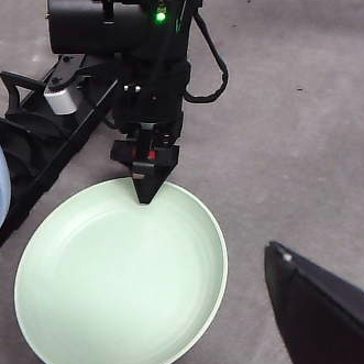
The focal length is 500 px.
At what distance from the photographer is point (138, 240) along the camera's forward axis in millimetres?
494

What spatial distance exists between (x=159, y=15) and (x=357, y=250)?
26.2cm

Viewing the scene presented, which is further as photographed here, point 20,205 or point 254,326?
point 20,205

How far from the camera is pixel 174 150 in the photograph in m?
0.476

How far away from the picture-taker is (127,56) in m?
0.403

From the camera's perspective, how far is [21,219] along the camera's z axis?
0.538 meters

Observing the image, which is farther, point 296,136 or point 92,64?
point 296,136

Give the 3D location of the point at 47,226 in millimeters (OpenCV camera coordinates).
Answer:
(-136, 45, 498)

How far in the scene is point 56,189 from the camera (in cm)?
55.8

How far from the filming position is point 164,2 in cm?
36.5

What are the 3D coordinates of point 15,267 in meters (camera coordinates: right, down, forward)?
(-0.172, 0.089, 0.509)

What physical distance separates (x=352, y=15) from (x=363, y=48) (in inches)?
2.44

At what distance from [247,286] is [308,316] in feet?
1.144

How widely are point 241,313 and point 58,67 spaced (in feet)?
0.889

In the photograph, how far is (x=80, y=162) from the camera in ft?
1.885

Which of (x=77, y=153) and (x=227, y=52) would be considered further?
(x=227, y=52)

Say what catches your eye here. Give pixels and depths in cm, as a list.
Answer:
- rack [36, 154]: 54.3 cm
- green plate [120, 296]: 46.5 cm

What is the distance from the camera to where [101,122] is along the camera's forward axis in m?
0.605
